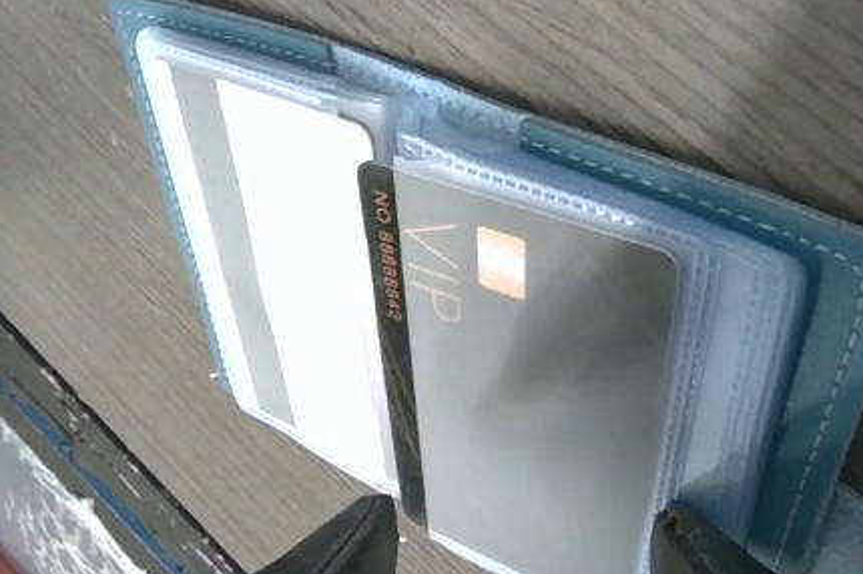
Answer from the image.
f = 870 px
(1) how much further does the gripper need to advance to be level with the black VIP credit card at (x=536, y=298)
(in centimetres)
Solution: Close to 1.5cm.
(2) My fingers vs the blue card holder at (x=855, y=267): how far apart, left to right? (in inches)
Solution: Looks like 1.6in right.
